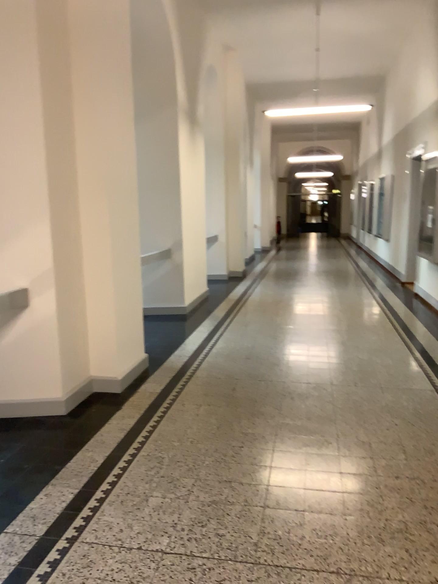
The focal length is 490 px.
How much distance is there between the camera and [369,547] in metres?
2.18

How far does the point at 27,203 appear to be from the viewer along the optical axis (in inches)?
133

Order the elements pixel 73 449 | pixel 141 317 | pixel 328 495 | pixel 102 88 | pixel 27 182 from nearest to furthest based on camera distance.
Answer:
pixel 328 495 → pixel 73 449 → pixel 27 182 → pixel 102 88 → pixel 141 317

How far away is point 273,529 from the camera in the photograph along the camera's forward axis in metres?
2.30

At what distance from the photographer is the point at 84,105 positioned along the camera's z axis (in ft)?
12.0

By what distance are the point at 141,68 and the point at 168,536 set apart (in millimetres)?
4351

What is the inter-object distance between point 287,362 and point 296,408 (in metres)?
1.03

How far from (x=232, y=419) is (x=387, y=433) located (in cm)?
105

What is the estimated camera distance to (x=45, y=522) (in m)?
2.36

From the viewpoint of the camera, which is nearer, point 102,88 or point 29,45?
point 29,45

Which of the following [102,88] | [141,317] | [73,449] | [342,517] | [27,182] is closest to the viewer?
[342,517]

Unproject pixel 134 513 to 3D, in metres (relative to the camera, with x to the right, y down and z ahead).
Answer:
(-0.43, 1.11, 2.43)

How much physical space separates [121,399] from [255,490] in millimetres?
1655

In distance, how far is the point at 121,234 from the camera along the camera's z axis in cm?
413

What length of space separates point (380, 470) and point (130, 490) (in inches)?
55.9

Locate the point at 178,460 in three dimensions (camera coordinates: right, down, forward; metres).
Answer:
(-0.25, 1.03, 2.93)

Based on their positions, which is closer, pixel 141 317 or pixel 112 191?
pixel 112 191

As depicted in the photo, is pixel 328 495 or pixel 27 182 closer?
pixel 328 495

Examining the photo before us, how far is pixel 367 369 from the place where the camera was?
4.47m

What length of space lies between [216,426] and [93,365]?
125 centimetres

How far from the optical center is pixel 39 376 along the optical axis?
3.62 meters

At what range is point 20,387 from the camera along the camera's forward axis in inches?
141

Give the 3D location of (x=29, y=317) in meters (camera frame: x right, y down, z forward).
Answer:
(-1.38, 0.19, 3.53)
